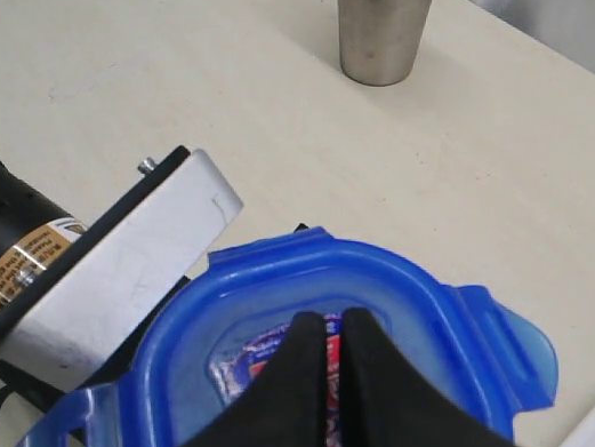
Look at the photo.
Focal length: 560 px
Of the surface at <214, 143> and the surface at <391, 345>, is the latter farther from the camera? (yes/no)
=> No
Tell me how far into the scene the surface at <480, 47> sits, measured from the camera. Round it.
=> That's 51 cm.
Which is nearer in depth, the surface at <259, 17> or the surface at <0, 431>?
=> The surface at <0, 431>.
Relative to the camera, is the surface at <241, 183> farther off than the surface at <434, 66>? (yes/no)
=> No
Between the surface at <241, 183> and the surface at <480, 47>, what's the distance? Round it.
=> ~26 cm
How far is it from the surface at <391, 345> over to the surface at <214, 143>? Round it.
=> Just about 35 cm.
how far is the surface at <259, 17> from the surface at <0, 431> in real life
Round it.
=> Somewhere around 40 cm.
